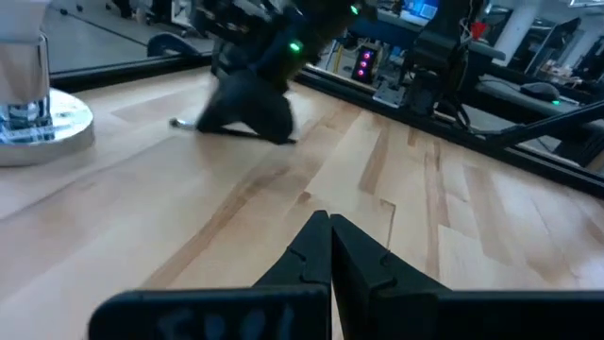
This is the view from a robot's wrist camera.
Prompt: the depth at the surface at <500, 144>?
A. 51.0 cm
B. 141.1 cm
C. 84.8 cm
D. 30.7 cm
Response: A. 51.0 cm

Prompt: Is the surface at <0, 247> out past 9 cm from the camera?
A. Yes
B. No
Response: A. Yes

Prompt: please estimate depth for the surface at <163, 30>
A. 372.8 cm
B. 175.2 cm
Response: A. 372.8 cm

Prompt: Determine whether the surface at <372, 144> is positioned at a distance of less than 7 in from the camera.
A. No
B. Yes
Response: A. No

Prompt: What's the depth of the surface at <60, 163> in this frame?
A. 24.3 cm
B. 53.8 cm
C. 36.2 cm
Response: A. 24.3 cm

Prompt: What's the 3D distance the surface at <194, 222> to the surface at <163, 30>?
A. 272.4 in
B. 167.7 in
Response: B. 167.7 in

